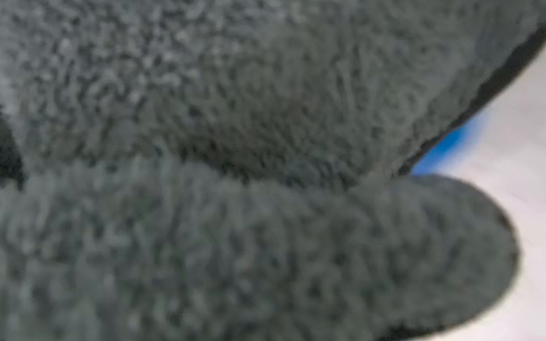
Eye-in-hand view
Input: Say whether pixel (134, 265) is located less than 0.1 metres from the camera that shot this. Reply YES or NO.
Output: YES
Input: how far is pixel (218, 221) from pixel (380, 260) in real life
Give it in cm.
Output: 3.0 centimetres
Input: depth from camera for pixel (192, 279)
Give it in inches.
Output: 2.4 inches
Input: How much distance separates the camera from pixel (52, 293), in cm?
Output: 5.4 centimetres
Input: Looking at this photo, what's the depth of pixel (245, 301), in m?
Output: 0.065 metres
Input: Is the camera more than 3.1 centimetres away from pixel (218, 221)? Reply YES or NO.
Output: YES
